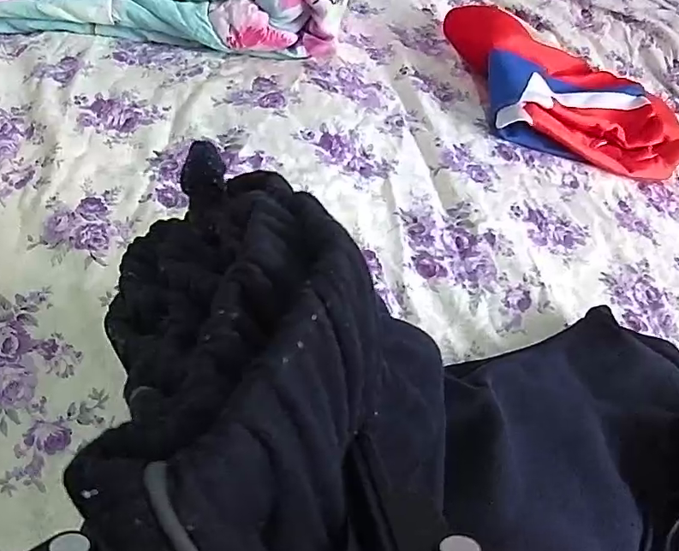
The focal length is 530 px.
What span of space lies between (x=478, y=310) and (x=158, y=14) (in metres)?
0.326

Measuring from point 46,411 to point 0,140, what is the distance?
0.652 ft

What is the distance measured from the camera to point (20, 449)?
0.181 metres

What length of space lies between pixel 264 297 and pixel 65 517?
13.3 cm

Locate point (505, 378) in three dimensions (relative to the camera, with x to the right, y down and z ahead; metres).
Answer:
(0.078, 0.046, 0.232)

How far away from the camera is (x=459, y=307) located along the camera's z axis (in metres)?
0.295

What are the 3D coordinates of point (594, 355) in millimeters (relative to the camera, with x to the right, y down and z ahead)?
(142, 41, 265)

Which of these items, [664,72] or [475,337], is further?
[664,72]

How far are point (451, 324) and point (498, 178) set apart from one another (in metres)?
0.154

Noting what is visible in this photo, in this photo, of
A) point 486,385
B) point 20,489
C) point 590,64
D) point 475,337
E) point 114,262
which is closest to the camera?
point 20,489

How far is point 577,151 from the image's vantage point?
41.4cm

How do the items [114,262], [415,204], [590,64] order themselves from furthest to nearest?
[590,64], [415,204], [114,262]

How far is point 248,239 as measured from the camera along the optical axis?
0.132 meters

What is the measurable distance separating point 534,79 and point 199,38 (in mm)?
283

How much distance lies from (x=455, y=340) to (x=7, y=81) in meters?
0.363

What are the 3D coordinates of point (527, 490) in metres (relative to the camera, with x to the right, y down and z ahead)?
(0.085, 0.091, 0.207)

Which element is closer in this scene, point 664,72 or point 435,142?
point 435,142

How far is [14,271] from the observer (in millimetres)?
234

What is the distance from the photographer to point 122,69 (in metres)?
0.356

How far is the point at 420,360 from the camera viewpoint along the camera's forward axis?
187 millimetres

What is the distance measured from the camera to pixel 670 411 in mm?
250

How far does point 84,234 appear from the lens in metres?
0.257

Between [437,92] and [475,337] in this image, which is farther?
[437,92]
